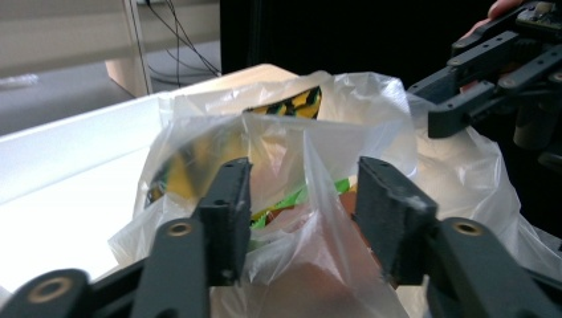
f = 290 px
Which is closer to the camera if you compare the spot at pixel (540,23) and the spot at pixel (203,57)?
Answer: The spot at pixel (540,23).
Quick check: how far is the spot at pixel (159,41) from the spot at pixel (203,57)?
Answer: 256 mm.
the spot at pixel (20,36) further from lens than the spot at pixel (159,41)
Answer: No.
